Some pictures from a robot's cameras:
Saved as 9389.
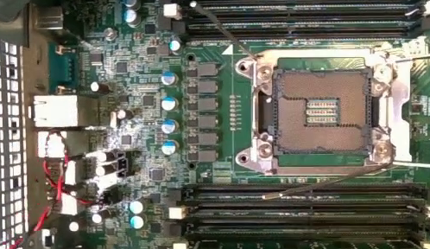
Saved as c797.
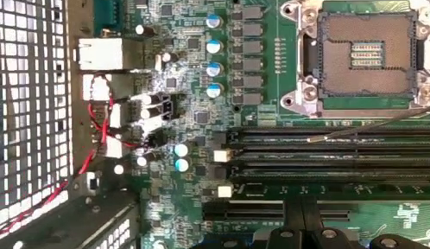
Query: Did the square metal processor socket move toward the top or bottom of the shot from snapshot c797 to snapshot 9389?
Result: bottom
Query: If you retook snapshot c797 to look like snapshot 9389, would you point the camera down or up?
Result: up
